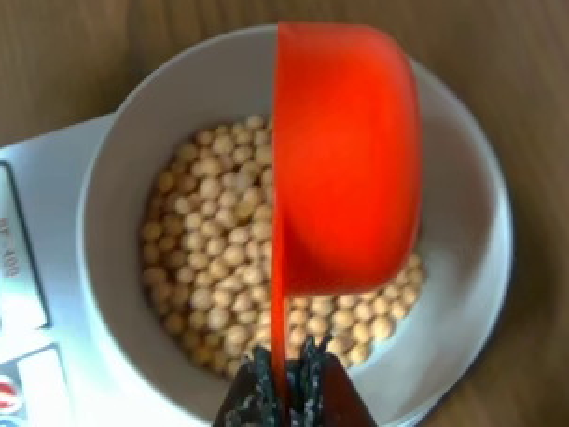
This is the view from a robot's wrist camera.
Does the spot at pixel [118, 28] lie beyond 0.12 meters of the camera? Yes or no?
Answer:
Yes
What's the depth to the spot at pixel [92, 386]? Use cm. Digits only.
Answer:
21.1
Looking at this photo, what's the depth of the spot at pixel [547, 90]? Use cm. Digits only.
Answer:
27.6
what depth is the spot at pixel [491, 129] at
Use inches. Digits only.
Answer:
10.6
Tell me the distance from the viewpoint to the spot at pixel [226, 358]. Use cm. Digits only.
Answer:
19.2
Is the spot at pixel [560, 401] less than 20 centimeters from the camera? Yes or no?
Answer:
No
